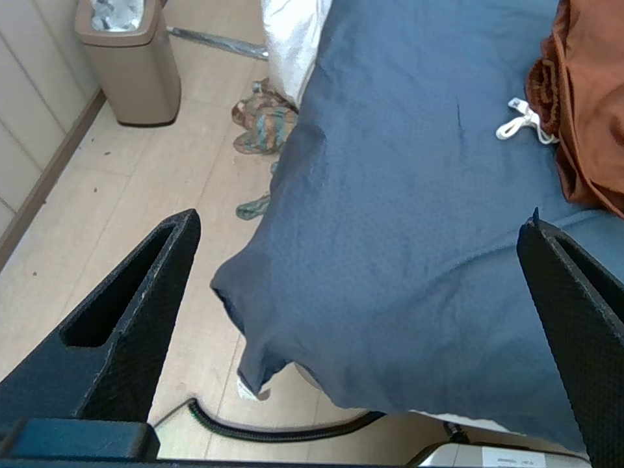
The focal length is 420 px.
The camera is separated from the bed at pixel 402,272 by 40 centimeters.
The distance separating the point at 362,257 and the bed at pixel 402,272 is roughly 4 centimeters.
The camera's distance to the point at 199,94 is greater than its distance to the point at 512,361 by 73 centimeters.
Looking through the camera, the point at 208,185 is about 101 centimeters away.
